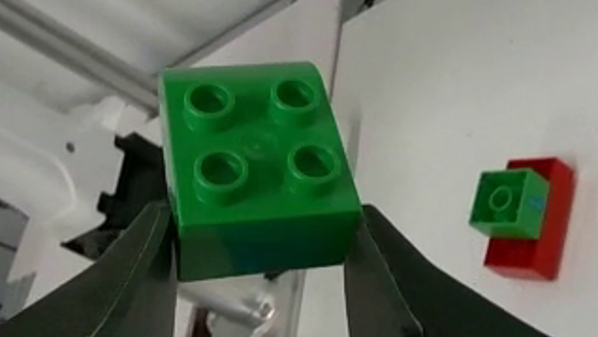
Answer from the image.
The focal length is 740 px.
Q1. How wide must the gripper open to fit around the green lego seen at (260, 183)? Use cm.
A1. 3

